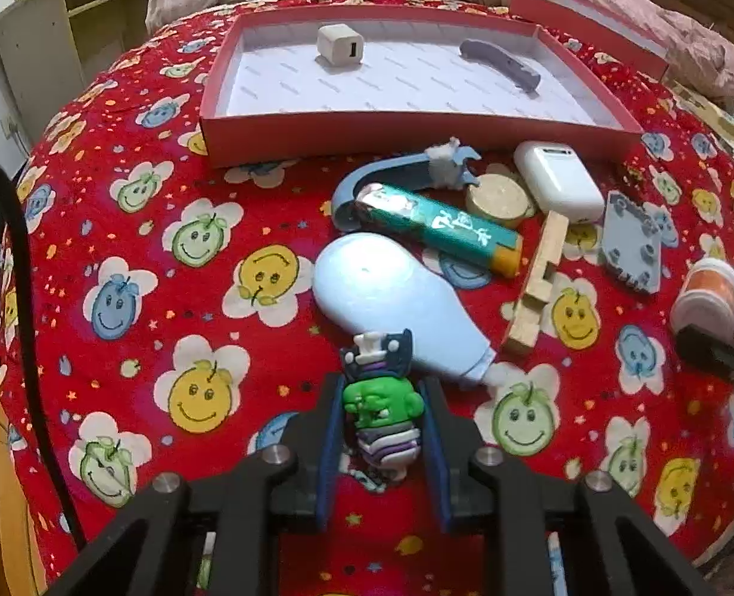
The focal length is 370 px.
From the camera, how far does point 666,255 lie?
174 mm

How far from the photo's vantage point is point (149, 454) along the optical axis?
110mm

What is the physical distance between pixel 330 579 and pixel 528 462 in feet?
0.268

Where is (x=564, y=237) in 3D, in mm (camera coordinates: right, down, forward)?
(103, -31, 169)

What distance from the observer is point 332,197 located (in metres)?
0.156

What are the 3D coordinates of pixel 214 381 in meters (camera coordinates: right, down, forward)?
(-0.059, 0.032, 0.129)

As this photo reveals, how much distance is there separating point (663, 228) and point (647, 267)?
0.057m

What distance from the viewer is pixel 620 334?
14.4cm

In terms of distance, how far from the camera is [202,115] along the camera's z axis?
0.477 ft

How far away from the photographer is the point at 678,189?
20.2 cm

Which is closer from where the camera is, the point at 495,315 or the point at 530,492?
the point at 530,492

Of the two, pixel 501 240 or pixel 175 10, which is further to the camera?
pixel 175 10

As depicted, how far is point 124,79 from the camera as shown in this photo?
23.4 cm

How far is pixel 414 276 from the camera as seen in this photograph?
5.47 inches

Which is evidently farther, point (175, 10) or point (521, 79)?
point (175, 10)

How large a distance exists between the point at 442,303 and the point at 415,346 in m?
0.021

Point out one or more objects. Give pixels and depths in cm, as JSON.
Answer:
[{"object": "small green figure toy", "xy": [381, 409], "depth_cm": 10.5}, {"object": "bed", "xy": [113, 219], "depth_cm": 15.6}, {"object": "red tray", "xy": [393, 130], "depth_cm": 16.7}]

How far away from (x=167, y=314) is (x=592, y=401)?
18.2cm
